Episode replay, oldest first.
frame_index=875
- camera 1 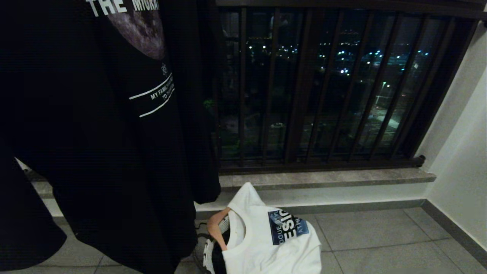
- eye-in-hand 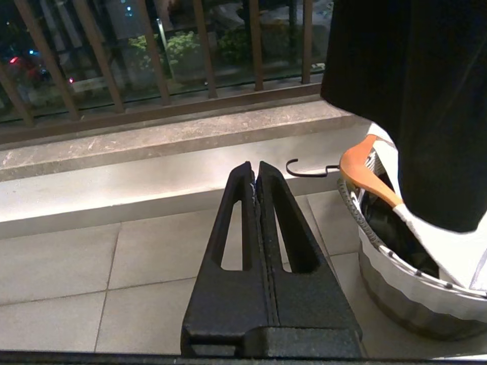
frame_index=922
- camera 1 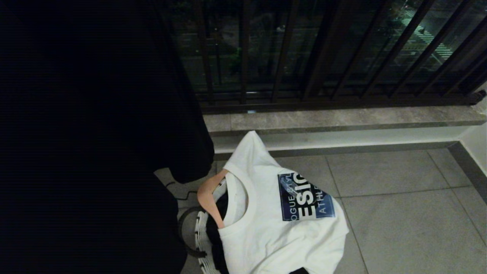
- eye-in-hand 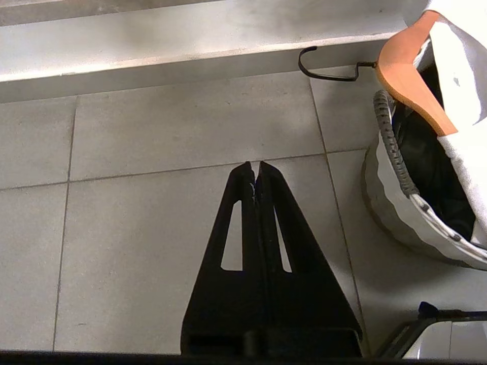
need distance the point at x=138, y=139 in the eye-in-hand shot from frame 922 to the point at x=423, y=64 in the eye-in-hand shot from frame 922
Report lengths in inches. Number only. 22.4
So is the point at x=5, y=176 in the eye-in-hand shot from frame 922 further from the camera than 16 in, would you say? Yes
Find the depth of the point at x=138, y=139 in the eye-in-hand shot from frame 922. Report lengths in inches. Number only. 29.8
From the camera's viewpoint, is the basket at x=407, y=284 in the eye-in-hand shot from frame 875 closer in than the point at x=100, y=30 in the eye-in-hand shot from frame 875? Yes
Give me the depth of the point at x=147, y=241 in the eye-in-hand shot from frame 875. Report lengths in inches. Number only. 37.1
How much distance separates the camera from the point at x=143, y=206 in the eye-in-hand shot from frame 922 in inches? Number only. 27.8
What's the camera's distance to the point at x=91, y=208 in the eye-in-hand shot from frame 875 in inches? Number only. 37.7
